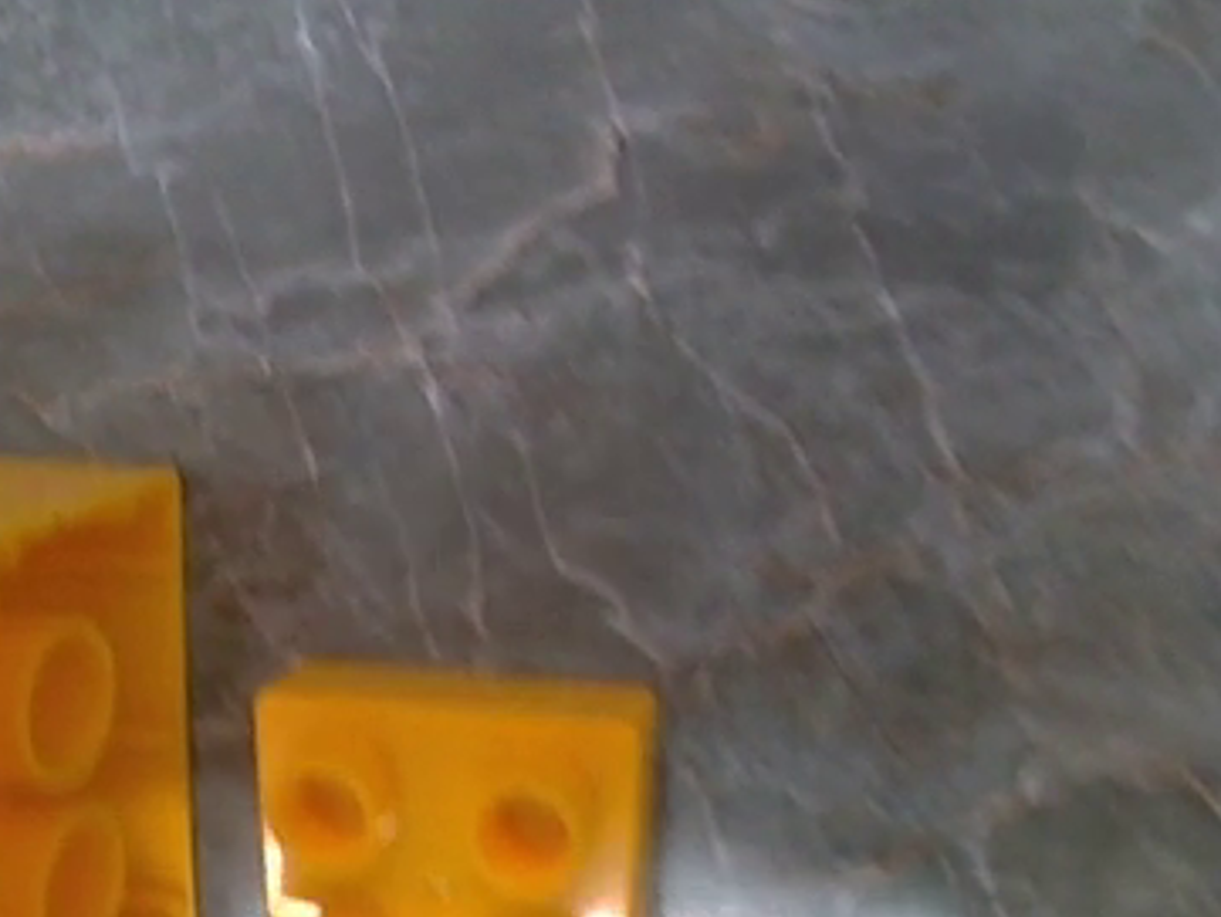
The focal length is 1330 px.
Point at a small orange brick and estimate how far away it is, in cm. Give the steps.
Position in the image: (461, 871)
Edges: (264, 858), (652, 887)
Size in the image = √((652 - 264)² + (887 - 858)²) = 389 px
True size ≈ 3.2 cm
Distance = focal length · true size / size in the image = 1330 · 3.2 / 389 = 10.9 cm
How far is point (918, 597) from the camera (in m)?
0.102
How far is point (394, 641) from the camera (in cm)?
11.3
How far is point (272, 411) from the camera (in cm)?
11.0
